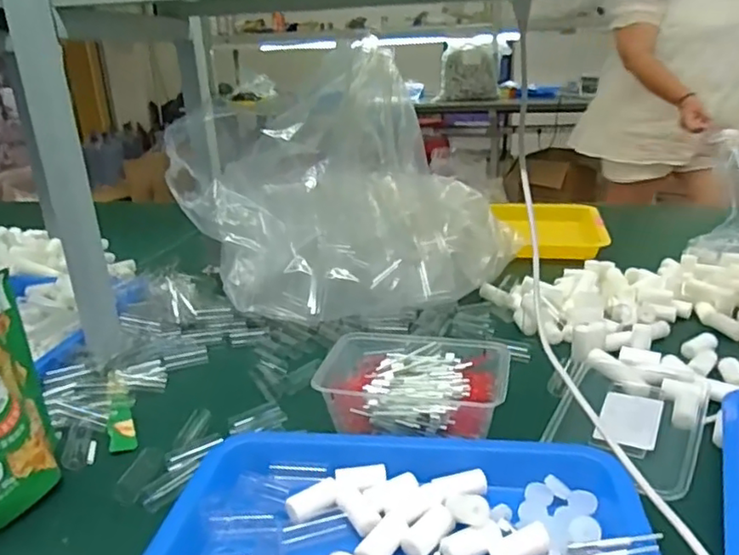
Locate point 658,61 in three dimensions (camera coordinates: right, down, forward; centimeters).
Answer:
(83.0, -62.0, 175.0)

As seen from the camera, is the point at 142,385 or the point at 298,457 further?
the point at 142,385

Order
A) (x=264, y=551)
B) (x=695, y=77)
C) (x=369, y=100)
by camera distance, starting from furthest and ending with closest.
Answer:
1. (x=695, y=77)
2. (x=369, y=100)
3. (x=264, y=551)

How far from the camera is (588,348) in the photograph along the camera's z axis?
2.196 feet

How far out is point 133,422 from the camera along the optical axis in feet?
1.987

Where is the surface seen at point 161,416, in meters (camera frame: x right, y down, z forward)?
(-0.205, 0.137, 0.606)

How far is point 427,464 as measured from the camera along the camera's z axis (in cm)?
49.1

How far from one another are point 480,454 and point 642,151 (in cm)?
174.1

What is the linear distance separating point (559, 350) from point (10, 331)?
557mm

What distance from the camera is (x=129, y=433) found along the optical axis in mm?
593

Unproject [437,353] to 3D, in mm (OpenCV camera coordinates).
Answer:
(67, 74, 600)

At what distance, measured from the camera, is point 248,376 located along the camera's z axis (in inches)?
26.20

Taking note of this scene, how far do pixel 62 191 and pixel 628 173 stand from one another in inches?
71.24

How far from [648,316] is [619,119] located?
1566 millimetres

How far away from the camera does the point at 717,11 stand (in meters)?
1.707

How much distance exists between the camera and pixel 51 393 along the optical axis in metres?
0.638

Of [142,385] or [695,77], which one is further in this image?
[695,77]

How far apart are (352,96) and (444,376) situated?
441mm

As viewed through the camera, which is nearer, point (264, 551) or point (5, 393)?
point (264, 551)

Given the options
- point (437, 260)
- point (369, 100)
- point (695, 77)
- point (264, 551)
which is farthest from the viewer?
point (695, 77)

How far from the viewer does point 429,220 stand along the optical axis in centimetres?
82.0

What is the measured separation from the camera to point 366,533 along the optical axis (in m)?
0.437

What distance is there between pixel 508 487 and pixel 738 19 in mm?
1774
